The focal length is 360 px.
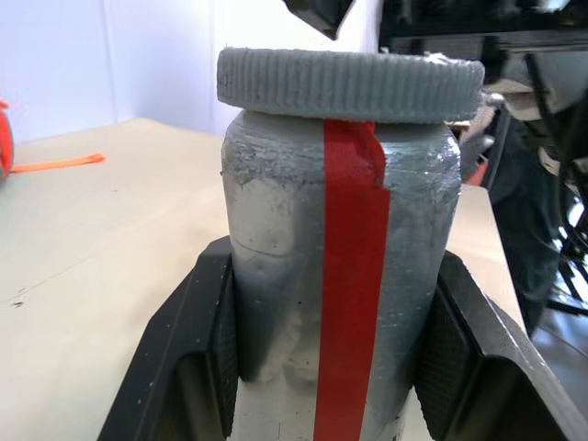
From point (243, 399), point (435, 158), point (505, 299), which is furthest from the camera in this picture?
point (505, 299)

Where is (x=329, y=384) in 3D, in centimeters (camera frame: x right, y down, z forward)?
(0.7, 3.1, 6.9)

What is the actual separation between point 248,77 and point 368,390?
0.062 meters

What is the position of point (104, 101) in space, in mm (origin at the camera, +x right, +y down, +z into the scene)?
(-377, -239, 710)

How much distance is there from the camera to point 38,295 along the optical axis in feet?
0.941

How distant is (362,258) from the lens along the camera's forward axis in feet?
0.197

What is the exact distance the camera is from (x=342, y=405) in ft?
0.233

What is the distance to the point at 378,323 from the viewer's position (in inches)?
2.54

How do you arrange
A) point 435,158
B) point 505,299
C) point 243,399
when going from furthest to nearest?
point 505,299, point 243,399, point 435,158

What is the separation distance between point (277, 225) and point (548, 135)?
0.853 ft

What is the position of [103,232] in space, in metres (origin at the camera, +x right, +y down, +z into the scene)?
(-0.201, 0.011, 0.379)

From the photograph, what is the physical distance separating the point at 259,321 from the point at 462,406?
0.039 meters

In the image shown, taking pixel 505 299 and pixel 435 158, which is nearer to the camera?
pixel 435 158

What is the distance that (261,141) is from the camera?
2.38 inches

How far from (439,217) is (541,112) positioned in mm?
218

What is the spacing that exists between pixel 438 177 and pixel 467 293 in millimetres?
23

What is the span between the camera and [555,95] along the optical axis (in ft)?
0.709

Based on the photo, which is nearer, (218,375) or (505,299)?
(218,375)

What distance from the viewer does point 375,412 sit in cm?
7.4

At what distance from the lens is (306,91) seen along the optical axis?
0.056 metres

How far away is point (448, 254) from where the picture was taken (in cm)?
7.8

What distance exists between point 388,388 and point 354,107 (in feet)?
0.178

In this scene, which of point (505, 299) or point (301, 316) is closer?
point (301, 316)
